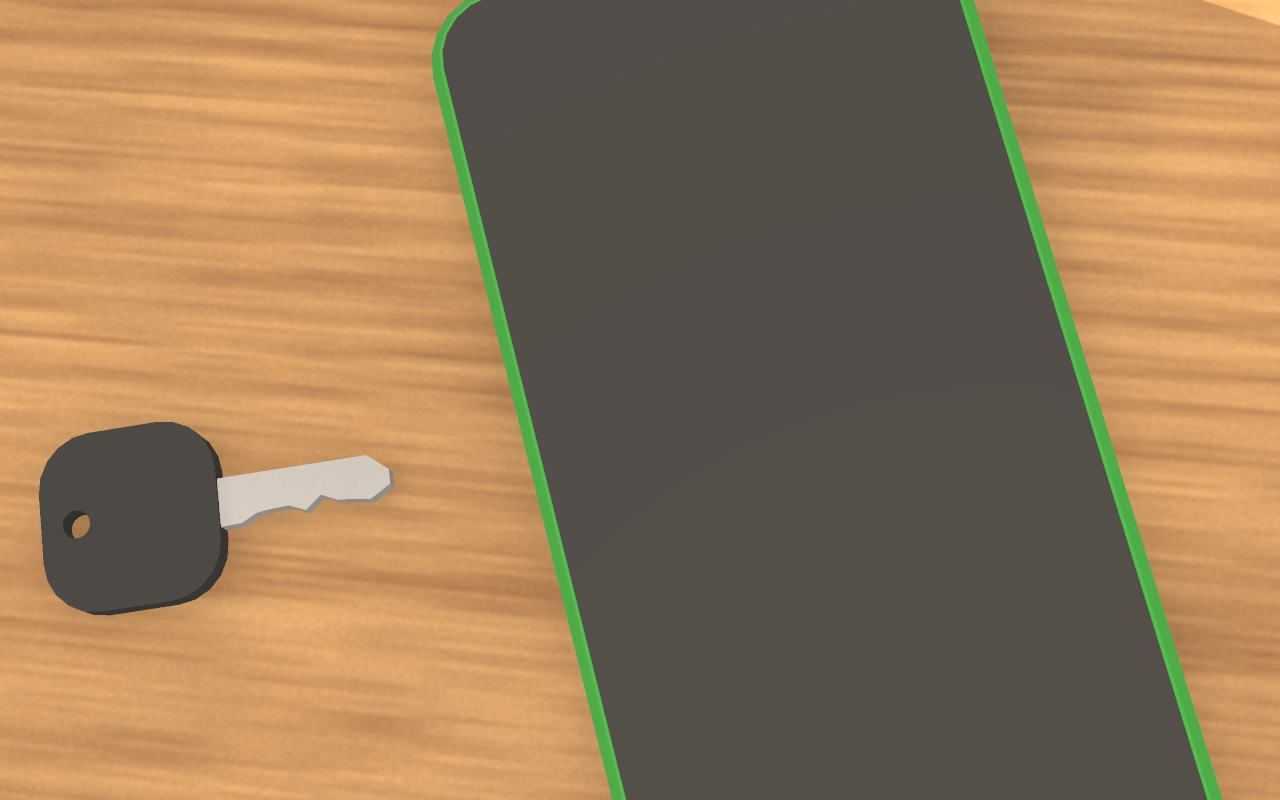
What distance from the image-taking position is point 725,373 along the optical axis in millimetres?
340

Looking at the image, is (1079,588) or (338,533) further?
(338,533)

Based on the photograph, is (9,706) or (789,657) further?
(9,706)

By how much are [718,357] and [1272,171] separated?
8.1 cm

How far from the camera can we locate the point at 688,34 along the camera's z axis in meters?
0.352

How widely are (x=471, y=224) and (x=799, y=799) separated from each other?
9.2 cm

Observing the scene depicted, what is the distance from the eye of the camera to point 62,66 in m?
0.374

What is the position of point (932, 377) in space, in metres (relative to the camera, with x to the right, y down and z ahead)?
(0.039, -0.003, 0.336)

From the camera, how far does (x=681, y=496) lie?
0.337m

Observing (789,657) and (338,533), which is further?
(338,533)

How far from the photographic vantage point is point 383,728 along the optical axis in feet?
1.130

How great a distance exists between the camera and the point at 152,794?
1.138ft

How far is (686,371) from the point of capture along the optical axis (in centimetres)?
34.1

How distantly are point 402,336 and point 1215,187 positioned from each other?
0.115m

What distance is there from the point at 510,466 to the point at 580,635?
2.9 centimetres

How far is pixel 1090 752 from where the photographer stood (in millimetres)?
322

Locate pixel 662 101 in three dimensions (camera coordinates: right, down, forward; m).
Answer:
(0.003, -0.042, 0.350)

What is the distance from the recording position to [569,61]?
1.160 feet

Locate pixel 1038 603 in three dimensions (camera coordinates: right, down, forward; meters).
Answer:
(0.052, 0.027, 0.327)

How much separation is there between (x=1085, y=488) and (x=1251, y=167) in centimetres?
5.3
